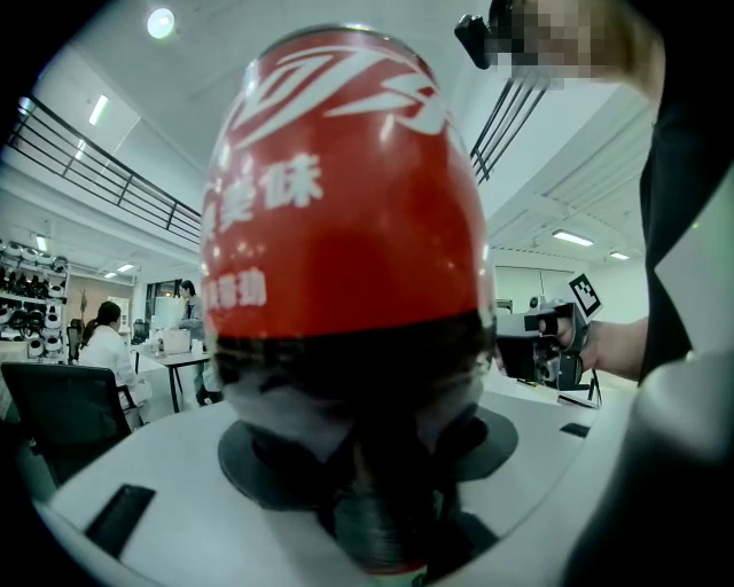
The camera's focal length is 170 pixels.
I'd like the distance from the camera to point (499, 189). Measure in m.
It's roughly 1.61 m from the lens.
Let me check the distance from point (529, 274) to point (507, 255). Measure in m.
Around 0.81 m.
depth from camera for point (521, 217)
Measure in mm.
Roughly 1835 mm from the viewpoint.
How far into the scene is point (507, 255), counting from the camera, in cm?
Maybe 328 cm.
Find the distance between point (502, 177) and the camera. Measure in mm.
The camera is 1514 mm from point (502, 177).
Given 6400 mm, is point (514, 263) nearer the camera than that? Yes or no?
Yes
